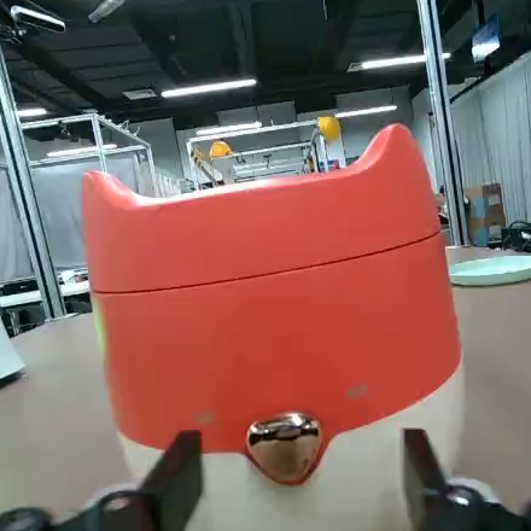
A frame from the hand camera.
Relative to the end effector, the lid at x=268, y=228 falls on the left.
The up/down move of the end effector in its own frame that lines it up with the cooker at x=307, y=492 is 2.7 cm down.
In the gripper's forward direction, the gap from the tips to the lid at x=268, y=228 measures 1.0 cm.
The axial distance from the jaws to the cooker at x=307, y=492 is 1.4 cm.
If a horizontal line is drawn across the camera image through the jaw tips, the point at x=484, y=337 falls above it.
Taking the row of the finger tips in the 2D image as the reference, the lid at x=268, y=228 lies above it.
